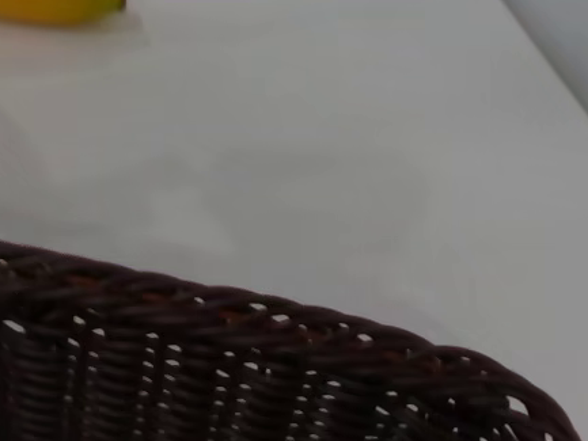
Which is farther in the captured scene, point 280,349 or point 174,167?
point 174,167

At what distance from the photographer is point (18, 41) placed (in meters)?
0.43

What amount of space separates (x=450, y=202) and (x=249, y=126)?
0.361ft

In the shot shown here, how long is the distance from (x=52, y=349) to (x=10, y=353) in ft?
0.04

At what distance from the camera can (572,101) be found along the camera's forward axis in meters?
0.46

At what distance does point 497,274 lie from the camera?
393 millimetres

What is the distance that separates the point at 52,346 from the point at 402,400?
0.10 m

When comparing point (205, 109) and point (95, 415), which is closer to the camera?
point (95, 415)

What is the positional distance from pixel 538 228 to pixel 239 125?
16.1cm

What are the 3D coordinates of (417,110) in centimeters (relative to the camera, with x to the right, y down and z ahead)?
(6.7, -6.0, 44.2)

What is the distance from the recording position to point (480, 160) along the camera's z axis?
42.9cm

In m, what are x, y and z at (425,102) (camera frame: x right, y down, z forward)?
(0.072, -0.065, 0.445)

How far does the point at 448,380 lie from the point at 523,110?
24.9cm

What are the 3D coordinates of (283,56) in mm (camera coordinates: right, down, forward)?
(-6, -90, 451)

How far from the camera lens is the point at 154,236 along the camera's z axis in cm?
38.0

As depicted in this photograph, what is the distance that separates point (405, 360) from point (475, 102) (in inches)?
9.43

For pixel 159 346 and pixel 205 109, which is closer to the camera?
pixel 159 346

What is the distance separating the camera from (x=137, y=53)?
440 millimetres

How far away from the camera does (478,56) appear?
0.47m

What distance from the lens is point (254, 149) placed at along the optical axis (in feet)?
1.36

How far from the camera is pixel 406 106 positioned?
442 millimetres
